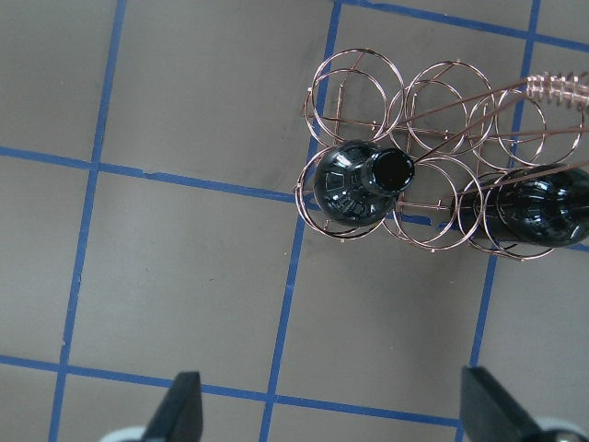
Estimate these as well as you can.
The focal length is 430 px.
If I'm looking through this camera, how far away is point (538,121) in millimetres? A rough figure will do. 510 millimetres
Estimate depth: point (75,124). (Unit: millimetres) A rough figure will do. 484 millimetres
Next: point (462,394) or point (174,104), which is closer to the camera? point (462,394)
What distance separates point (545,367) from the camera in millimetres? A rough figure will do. 521 millimetres
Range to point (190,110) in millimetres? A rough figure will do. 489 millimetres
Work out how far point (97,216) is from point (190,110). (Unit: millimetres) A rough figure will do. 163 millimetres
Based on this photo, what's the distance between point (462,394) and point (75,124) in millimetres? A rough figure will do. 490 millimetres
